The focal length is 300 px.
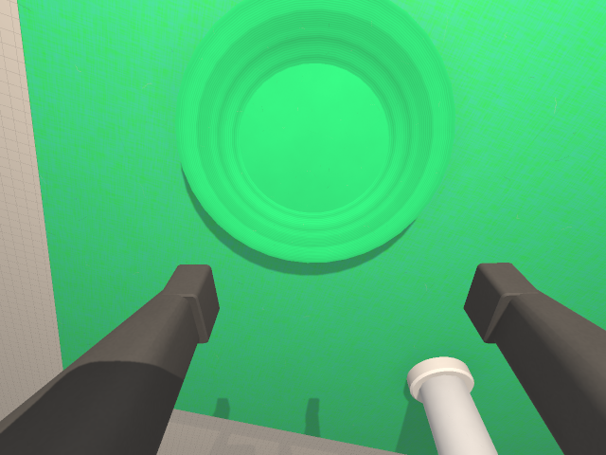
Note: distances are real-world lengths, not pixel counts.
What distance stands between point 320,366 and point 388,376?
0.106m

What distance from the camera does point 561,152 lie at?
28.2 centimetres

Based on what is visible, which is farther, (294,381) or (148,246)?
(294,381)

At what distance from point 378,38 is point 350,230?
6.67 inches

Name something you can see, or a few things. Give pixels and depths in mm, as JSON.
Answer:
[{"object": "plate", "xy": [315, 125], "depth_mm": 271}]

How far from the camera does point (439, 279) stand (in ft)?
1.186

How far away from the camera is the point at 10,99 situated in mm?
935

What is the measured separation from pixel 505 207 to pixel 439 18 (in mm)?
190

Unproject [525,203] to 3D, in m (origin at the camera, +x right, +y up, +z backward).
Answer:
(0.225, 0.025, -0.309)

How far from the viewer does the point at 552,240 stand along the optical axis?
0.330 meters

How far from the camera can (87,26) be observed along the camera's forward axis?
241 mm

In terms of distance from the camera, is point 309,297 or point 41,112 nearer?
point 41,112

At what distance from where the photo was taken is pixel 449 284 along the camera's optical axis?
366 millimetres

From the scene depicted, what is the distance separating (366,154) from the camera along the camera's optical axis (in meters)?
0.283

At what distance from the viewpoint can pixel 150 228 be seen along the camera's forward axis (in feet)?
1.101

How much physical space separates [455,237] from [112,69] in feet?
1.198

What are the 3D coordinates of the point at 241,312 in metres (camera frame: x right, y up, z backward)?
(-0.080, -0.111, -0.398)
